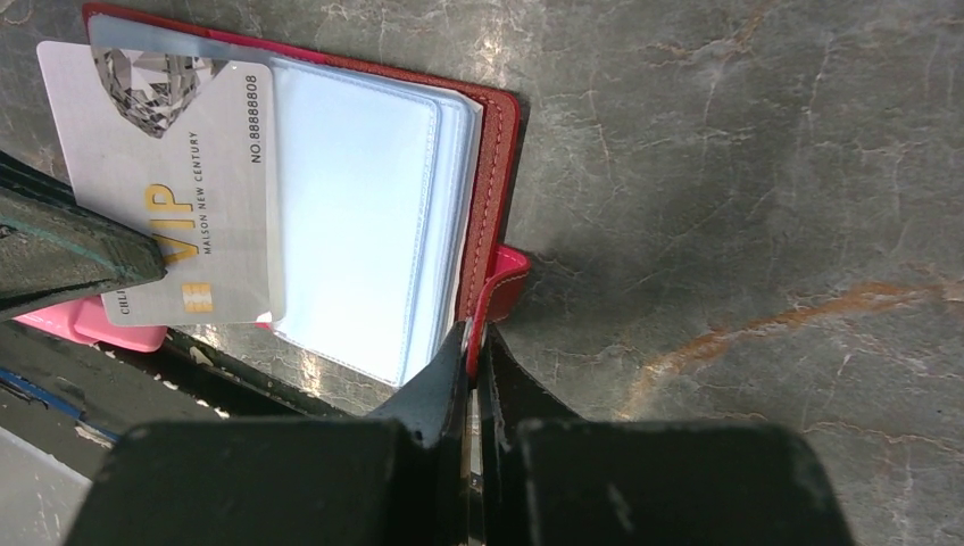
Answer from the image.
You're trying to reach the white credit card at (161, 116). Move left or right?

left

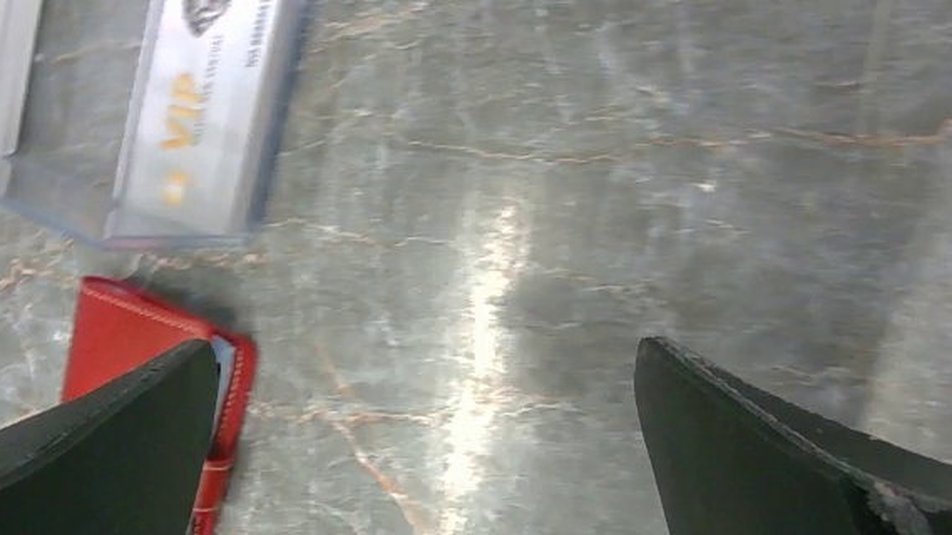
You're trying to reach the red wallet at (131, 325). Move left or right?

left

